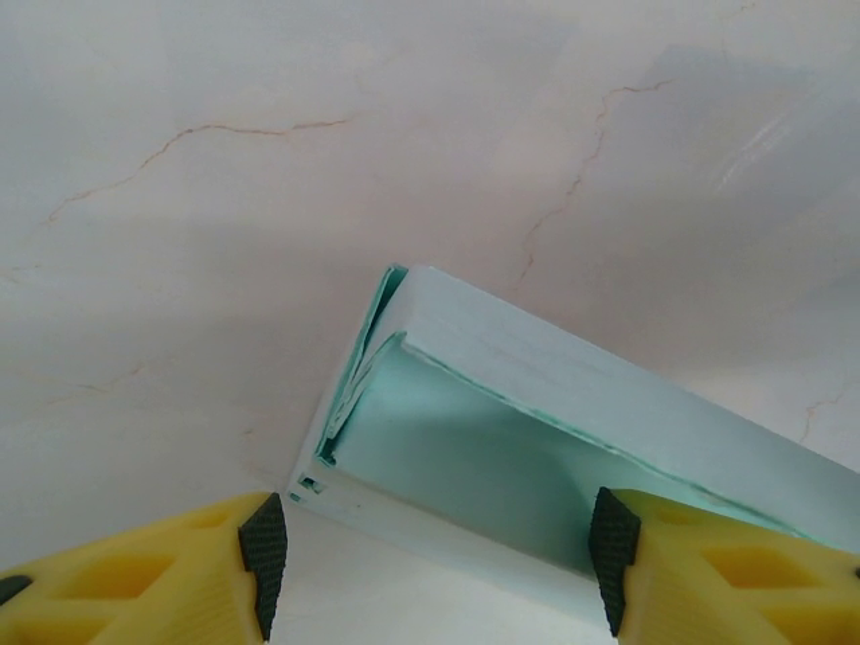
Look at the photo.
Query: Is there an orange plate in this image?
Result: Nope.
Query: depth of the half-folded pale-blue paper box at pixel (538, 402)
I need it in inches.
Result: 4 in.
